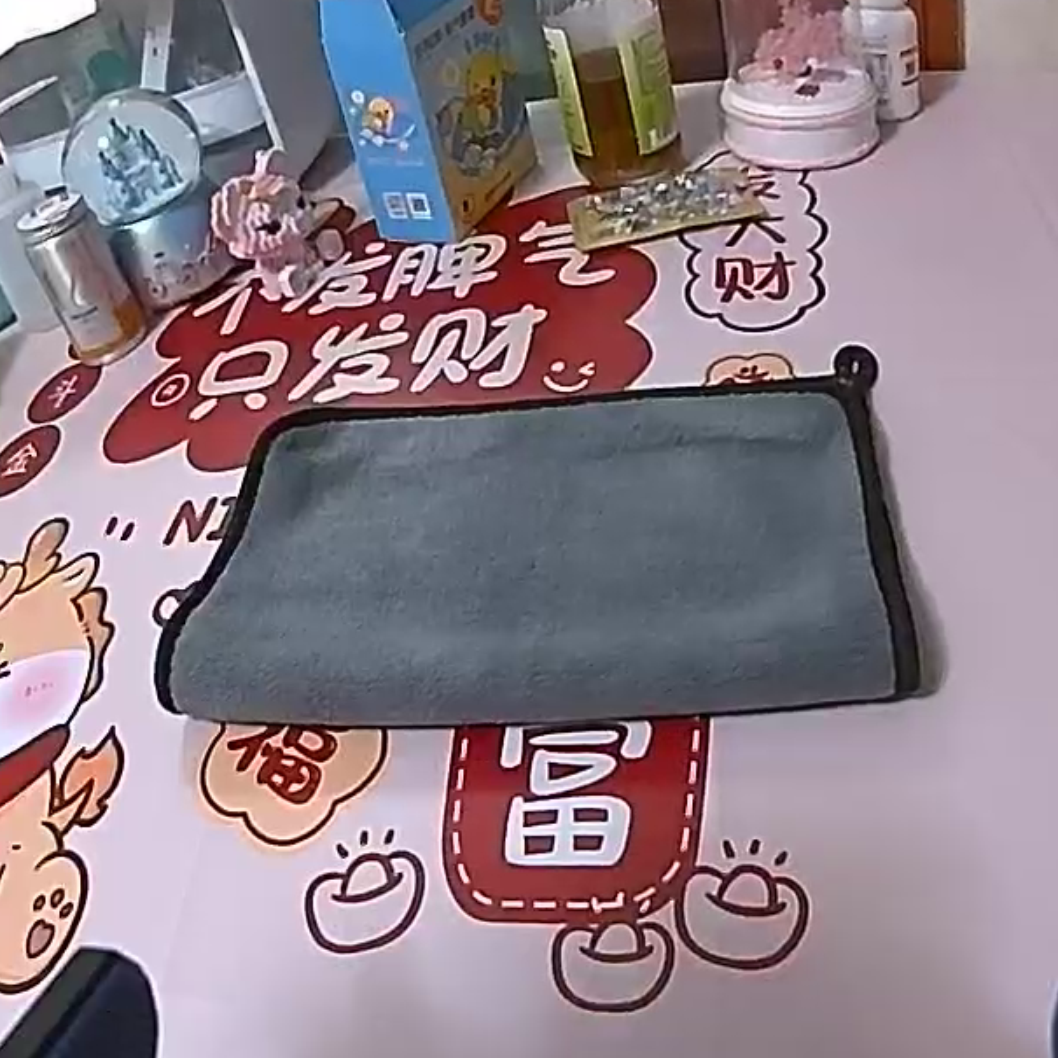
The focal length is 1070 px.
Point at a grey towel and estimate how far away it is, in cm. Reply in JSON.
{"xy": [653, 551], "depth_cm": 43.3}
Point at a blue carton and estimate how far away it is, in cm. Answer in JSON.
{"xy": [420, 53], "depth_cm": 55.8}
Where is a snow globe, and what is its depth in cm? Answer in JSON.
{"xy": [798, 93], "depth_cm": 62.3}
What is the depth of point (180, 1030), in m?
0.345
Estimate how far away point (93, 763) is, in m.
0.429
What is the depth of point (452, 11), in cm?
57.3
